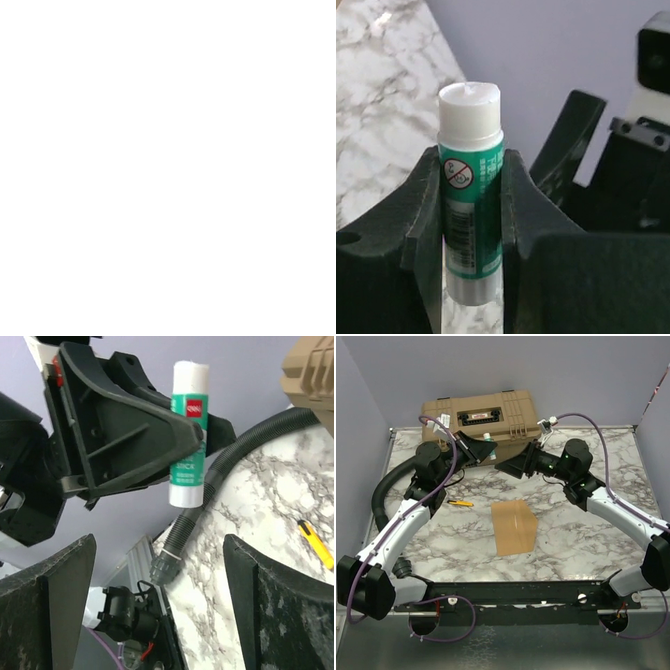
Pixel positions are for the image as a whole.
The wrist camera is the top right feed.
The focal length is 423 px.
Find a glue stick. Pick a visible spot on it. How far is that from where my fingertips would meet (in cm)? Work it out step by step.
Where the fingertips would meet: at (476, 158), depth ~ 14.9 cm
Glue stick: at (470, 197), depth ~ 11.7 cm
Forward = object depth - fingertip depth = 11.7 - 14.9 = -3.2 cm
Right of the fingertips ~ 0.0 cm
Down from the fingertips ~ 0.7 cm
Total distance = sqrt(forward**2 + right**2 + down**2) = sqrt((-3.2)**2 + 0.0**2 + 0.7**2) = 3.3 cm
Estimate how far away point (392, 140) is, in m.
0.630
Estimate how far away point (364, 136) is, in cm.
59.0
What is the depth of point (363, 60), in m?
0.665
